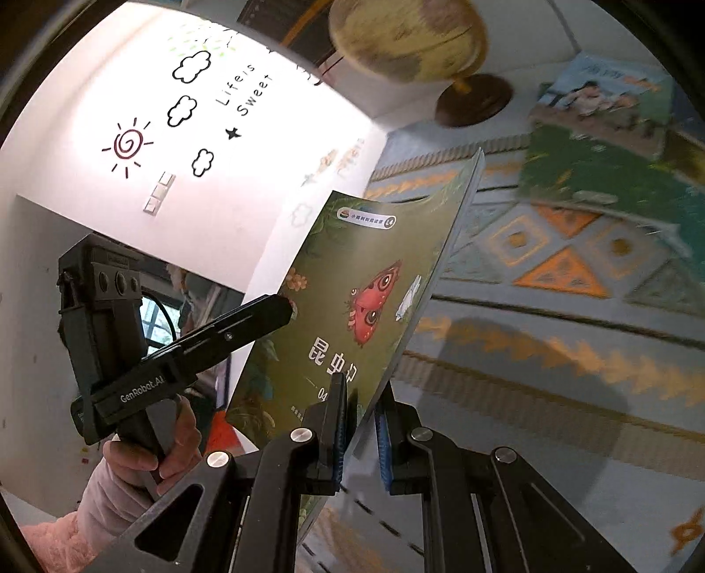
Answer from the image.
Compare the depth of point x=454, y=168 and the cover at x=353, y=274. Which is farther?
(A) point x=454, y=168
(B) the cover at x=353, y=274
(A)

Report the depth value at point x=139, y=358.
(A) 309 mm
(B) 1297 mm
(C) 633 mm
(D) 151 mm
(D)

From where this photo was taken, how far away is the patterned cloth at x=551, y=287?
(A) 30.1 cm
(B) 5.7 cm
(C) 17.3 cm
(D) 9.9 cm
(C)

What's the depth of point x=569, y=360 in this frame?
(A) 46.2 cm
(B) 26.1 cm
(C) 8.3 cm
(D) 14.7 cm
(D)

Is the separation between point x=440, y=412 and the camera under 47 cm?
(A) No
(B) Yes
(B)

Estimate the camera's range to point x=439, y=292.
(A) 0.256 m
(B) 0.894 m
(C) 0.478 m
(A)

